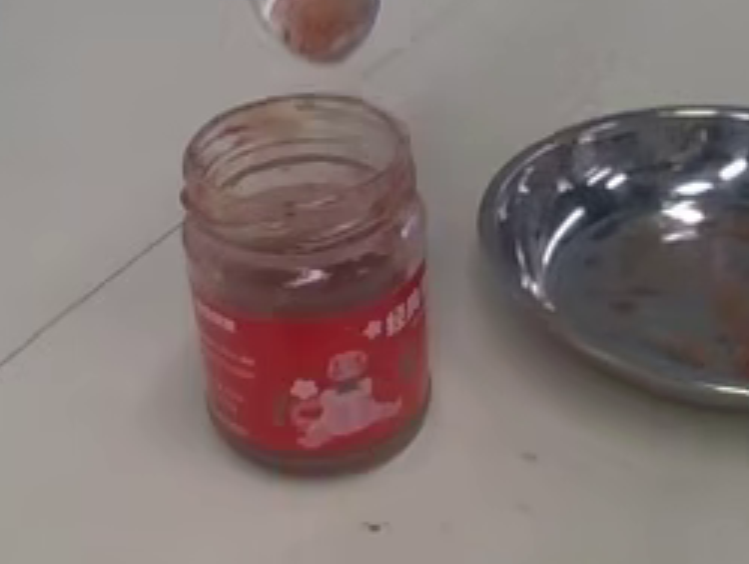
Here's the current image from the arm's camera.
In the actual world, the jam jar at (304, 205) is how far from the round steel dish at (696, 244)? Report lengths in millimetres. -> 151
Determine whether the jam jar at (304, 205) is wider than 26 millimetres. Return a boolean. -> True
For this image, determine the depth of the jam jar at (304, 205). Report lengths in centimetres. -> 25.4
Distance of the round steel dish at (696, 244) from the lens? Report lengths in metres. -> 0.347
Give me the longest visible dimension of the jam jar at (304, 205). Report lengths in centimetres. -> 9.0
